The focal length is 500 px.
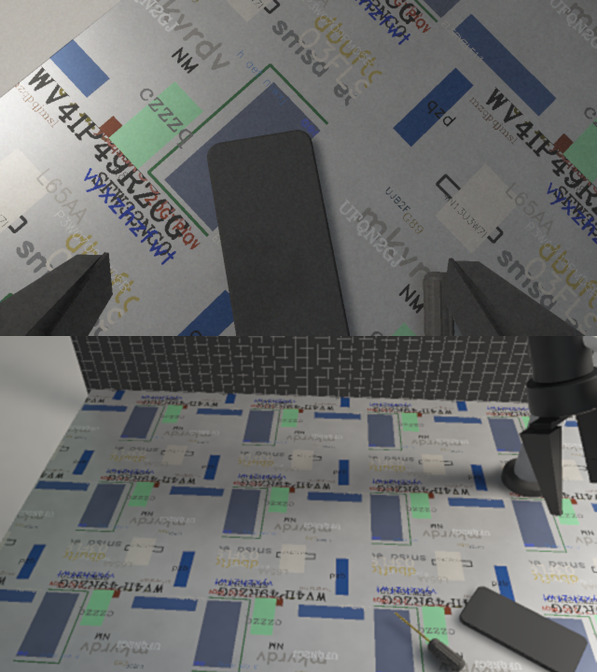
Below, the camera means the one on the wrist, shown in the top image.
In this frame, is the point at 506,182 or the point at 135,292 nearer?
the point at 135,292

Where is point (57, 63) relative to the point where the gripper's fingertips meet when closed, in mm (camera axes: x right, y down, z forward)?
(-173, -103, 251)

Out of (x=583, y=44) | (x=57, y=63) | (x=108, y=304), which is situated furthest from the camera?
(x=583, y=44)

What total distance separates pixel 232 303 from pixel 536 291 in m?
0.225

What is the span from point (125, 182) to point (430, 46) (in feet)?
0.835

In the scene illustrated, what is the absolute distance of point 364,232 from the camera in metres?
0.369

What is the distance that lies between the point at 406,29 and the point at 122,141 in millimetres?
234

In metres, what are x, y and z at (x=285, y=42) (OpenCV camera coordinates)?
(-0.010, -0.097, 0.386)

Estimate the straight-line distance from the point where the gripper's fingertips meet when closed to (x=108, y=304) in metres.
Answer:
0.270

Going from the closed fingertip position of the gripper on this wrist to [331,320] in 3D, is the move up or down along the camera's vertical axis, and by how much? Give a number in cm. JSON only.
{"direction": "down", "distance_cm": 8.1}

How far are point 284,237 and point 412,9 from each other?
0.208 meters

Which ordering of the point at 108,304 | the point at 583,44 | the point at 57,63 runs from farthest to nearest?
1. the point at 583,44
2. the point at 57,63
3. the point at 108,304

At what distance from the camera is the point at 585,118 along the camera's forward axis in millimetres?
397

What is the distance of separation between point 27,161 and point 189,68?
0.133 meters

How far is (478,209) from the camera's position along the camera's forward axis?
379 mm

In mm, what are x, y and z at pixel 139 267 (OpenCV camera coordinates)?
(-112, 70, 353)

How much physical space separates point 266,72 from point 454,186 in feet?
0.546

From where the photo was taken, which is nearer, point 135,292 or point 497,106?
point 135,292

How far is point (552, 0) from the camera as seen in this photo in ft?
1.347

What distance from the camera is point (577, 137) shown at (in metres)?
0.394

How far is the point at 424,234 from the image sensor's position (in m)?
0.372

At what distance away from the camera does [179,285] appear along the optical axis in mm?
353

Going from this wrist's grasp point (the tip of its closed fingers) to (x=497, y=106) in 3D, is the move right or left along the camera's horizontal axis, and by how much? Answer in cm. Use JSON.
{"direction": "right", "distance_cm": 16.0}

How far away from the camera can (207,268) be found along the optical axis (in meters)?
0.356

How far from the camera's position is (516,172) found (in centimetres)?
38.5

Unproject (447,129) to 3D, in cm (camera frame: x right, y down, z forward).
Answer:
(11.5, -3.0, 38.6)

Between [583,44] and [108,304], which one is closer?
[108,304]
